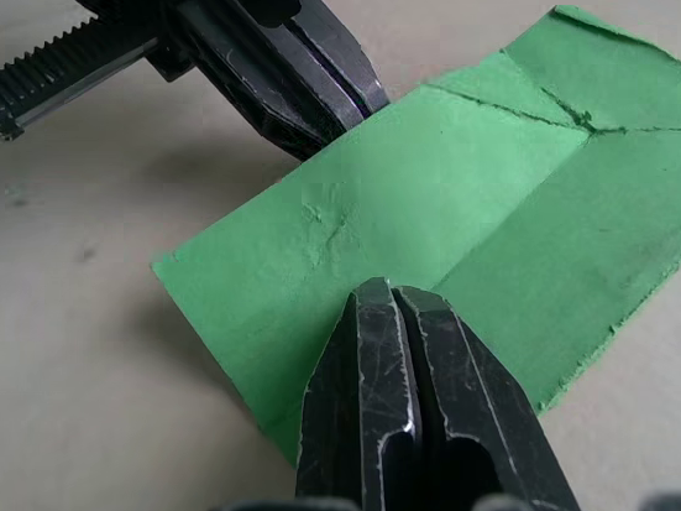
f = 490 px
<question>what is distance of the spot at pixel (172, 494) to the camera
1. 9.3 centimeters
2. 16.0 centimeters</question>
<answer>1.</answer>
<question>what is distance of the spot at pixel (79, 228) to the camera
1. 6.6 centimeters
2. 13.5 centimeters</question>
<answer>2.</answer>
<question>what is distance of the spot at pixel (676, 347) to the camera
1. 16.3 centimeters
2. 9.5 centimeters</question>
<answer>2.</answer>
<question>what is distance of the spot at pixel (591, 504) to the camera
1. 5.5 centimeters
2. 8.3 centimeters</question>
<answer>2.</answer>
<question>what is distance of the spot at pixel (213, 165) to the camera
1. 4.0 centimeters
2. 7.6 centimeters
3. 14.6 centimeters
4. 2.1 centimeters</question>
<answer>3.</answer>
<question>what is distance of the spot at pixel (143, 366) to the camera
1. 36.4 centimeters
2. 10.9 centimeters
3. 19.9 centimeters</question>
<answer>2.</answer>
